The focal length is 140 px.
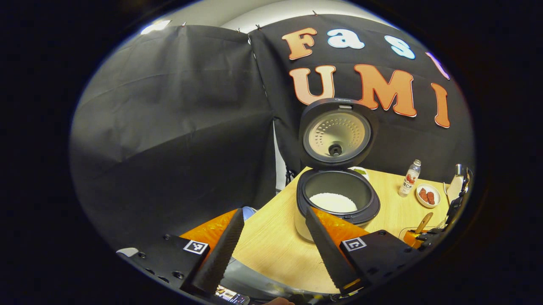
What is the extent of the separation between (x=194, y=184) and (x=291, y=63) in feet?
3.629

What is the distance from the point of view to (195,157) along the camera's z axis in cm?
60.1

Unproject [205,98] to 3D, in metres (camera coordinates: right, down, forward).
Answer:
(-0.351, -0.341, 0.602)

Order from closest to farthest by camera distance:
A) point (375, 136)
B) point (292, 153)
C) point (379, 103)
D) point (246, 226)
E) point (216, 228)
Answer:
point (216, 228), point (375, 136), point (246, 226), point (379, 103), point (292, 153)

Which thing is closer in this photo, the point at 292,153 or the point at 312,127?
the point at 312,127

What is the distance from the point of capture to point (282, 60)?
2.674ft

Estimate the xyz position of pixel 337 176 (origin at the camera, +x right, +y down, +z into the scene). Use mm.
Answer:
(217, 82, 402)

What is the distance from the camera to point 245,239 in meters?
0.339

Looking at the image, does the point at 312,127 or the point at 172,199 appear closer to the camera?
the point at 312,127

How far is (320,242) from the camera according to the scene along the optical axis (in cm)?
8.4

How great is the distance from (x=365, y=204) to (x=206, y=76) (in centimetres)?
93.8

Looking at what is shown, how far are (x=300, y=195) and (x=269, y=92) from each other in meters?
0.994

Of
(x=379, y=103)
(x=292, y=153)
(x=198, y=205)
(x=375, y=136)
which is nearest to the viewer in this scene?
(x=375, y=136)

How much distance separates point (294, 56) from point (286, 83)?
27.2 centimetres

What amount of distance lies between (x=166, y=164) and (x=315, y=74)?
3.366ft

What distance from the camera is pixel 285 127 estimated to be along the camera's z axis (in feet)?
3.635

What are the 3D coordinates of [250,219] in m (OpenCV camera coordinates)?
(-0.075, 0.259, 0.427)

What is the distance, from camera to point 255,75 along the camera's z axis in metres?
0.921

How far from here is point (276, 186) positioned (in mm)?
1398

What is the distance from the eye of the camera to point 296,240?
0.325 metres

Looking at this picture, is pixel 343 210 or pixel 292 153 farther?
pixel 292 153

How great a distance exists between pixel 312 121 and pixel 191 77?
0.666 metres

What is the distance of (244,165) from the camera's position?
930 millimetres
